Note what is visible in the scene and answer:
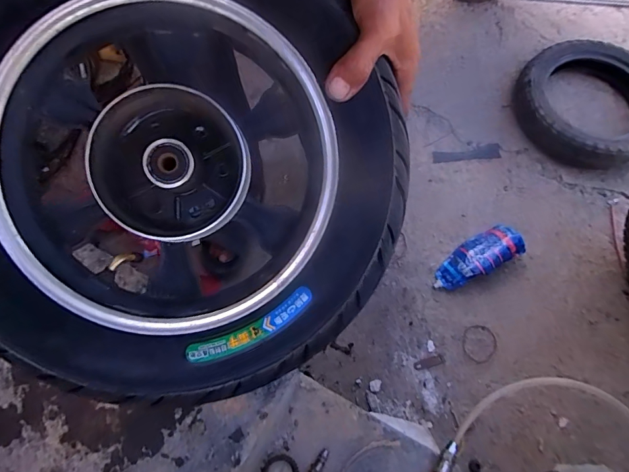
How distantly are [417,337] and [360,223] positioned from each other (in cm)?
64.0

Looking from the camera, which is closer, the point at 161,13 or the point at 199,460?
the point at 161,13

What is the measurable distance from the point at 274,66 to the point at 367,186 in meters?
0.128

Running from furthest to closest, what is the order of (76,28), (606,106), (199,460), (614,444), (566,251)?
(606,106)
(566,251)
(614,444)
(199,460)
(76,28)

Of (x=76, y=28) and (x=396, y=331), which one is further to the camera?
(x=396, y=331)

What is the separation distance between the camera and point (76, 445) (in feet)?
1.577

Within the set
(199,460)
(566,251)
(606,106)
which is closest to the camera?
(199,460)

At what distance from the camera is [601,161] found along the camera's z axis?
1.000 metres

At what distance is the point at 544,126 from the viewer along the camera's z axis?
1056 mm

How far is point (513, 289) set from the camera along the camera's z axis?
3.105 feet

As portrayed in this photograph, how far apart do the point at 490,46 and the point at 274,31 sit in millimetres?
1140

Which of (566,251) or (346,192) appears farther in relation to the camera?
(566,251)

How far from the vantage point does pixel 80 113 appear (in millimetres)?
360

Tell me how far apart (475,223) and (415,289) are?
231 mm

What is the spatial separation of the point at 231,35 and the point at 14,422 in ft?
1.669

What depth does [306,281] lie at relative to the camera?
333 millimetres

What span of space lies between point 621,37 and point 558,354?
100.1cm

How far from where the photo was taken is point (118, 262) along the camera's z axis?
1.144 feet

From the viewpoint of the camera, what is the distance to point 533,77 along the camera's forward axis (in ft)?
3.544

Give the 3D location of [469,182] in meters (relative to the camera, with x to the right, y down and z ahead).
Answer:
(0.402, -0.137, 1.058)

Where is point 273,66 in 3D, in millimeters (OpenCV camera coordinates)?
(-34, -142, 343)

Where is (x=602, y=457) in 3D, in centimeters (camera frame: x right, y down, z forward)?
(57.1, 43.8, 81.2)

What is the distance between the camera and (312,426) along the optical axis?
607 mm
